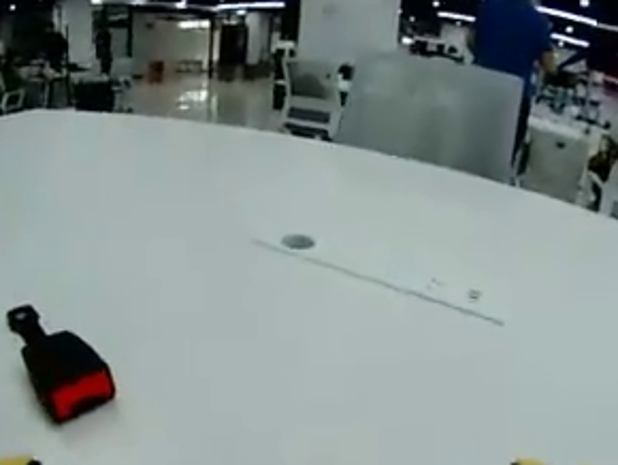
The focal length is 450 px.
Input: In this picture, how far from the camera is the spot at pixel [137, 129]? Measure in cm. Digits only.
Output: 118.2
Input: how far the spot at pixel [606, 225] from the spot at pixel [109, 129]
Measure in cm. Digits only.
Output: 129.0
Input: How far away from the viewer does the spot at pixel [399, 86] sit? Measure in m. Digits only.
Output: 1.109
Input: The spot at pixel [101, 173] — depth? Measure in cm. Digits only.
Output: 76.4
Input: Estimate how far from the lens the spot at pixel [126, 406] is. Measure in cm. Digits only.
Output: 27.1
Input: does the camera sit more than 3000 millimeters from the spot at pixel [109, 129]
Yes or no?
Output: No.
